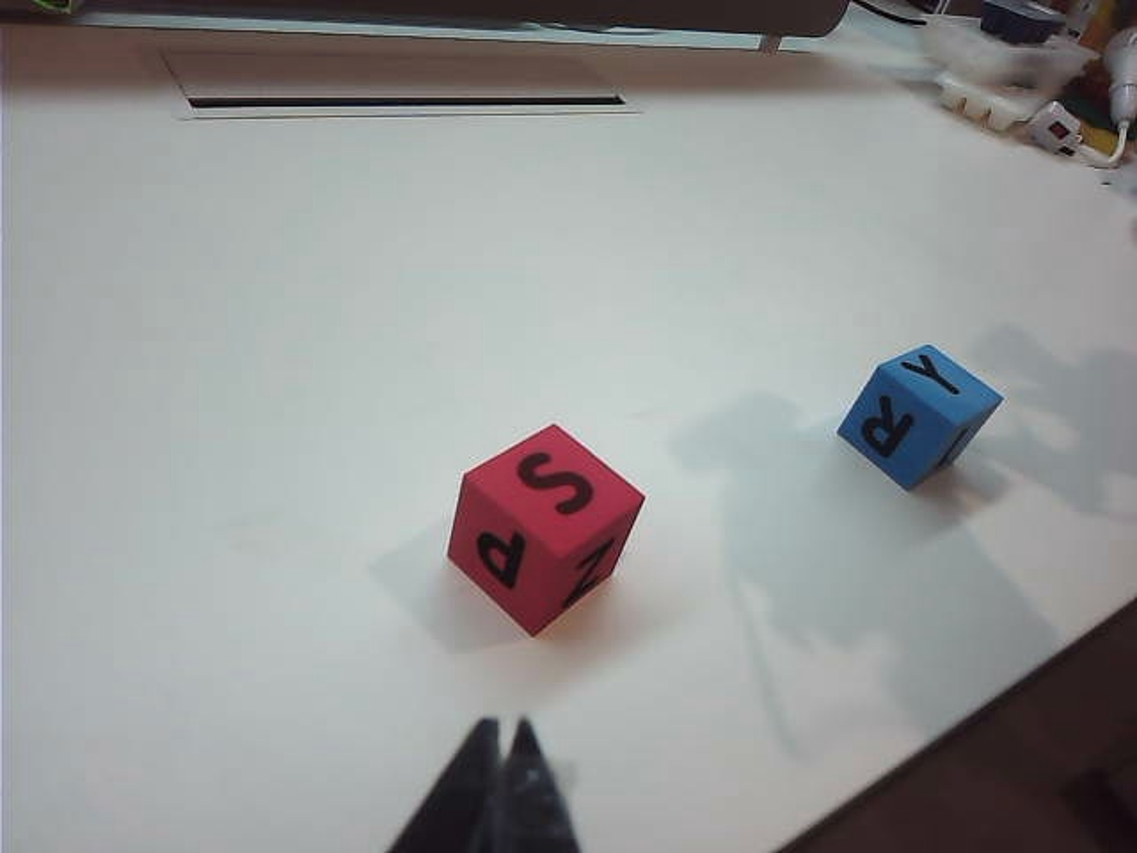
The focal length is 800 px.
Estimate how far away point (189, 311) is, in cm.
41.9
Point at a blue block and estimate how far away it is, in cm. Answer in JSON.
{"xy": [919, 414], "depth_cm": 42.6}
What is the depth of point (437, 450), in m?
0.387
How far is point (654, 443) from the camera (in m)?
0.427
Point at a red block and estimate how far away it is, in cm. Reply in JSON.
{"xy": [546, 526], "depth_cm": 30.0}
